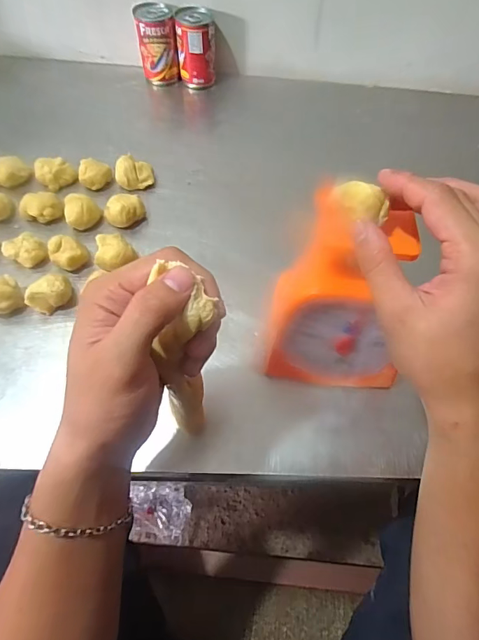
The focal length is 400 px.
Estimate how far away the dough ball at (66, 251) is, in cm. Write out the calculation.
Edges: (48, 254), (90, 254)
True span ≈ 4.5 cm
Span in the image = 90 − 48 = 42 px
Distance = focal length × true span ÷ span in the image = 400 × 4.5 ÷ 42 = 42.9 cm
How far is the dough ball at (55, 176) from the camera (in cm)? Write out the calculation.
Edges: (34, 174), (77, 174)
True span ≈ 5.3 cm
Span in the image = 77 − 34 = 43 px
Distance = focal length × true span ÷ span in the image = 400 × 5.3 ÷ 43 = 49.3 cm
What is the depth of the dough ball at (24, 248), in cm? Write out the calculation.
Edges: (0, 251), (48, 251)
True span ≈ 5.1 cm
Span in the image = 48 − 0 = 48 px
Distance = focal length × true span ÷ span in the image = 400 × 5.1 ÷ 48 = 42.5 cm
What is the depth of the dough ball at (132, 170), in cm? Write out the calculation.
Edges: (114, 174), (154, 174)
True span ≈ 5.0 cm
Span in the image = 154 − 114 = 40 px
Distance = focal length × true span ÷ span in the image = 400 × 5.0 ÷ 40 = 50.0 cm
